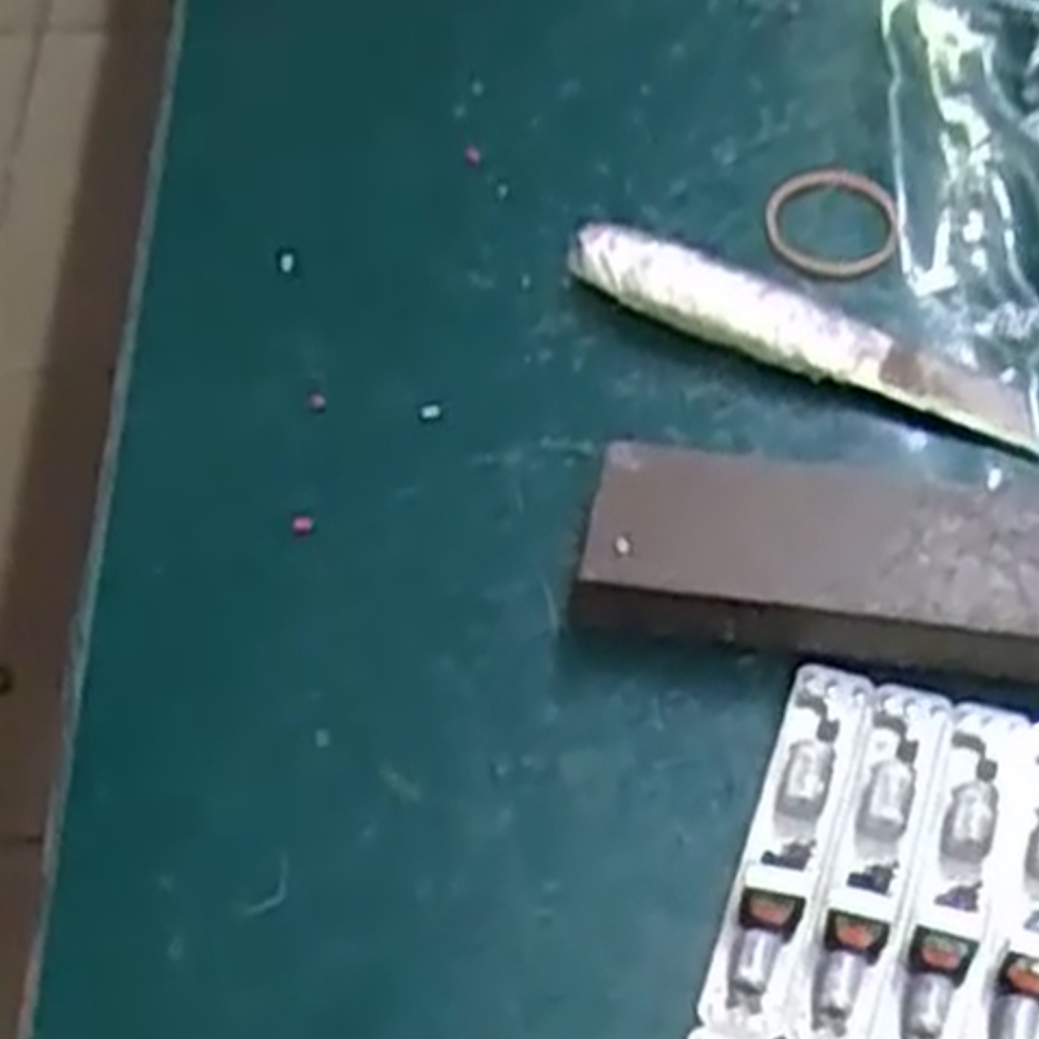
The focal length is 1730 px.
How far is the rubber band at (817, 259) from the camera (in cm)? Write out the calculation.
Endpoints: (764, 224), (899, 225)
Actual size ≈ 2.9 cm
Size in the image = sqrt((899 - 764)^2 + (225 - 224)^2) = 135 px
Depth = focal length * actual size / size in the image = 1730 * 2.9 / 135 = 37.2 cm
